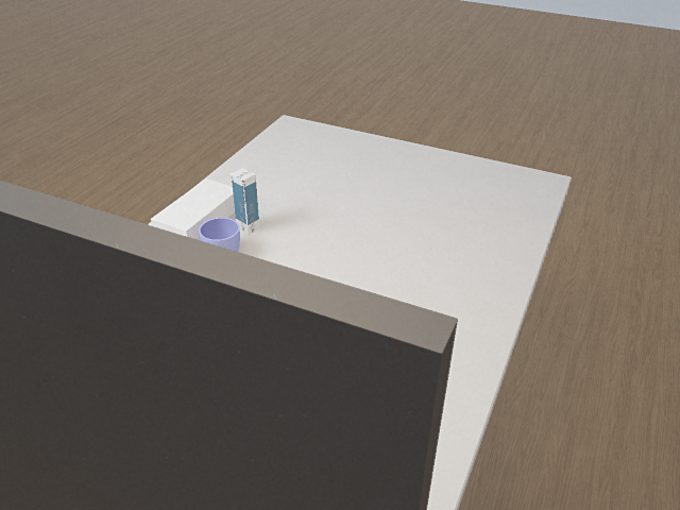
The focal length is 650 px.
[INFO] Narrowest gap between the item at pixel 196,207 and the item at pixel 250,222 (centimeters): 3cm
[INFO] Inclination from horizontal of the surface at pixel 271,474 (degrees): 90 deg
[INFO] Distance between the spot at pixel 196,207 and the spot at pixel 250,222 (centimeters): 9cm
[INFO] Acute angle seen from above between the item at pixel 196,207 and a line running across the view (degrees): 62 deg
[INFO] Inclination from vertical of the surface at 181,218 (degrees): 90 deg
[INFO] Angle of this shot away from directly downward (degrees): 53 deg
